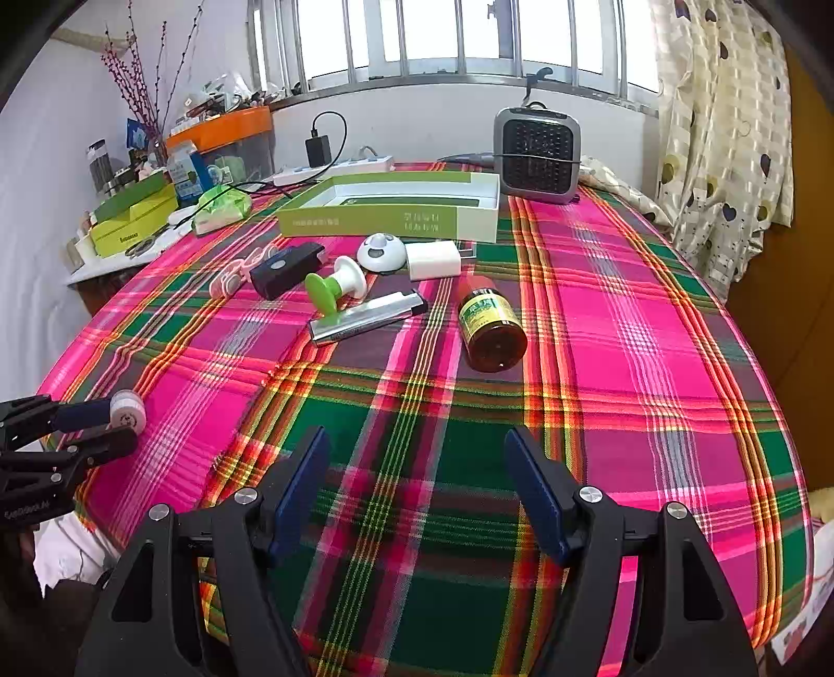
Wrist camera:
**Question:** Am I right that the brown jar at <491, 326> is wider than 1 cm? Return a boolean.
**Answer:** True

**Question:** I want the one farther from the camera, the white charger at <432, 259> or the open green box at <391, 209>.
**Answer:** The open green box

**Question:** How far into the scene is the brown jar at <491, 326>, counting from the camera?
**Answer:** 15.1 cm

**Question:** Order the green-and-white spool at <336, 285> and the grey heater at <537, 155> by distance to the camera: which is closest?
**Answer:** The green-and-white spool

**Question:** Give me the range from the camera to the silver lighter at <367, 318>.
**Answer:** 19.9 cm

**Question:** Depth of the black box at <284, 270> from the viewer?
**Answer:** 23.4 cm

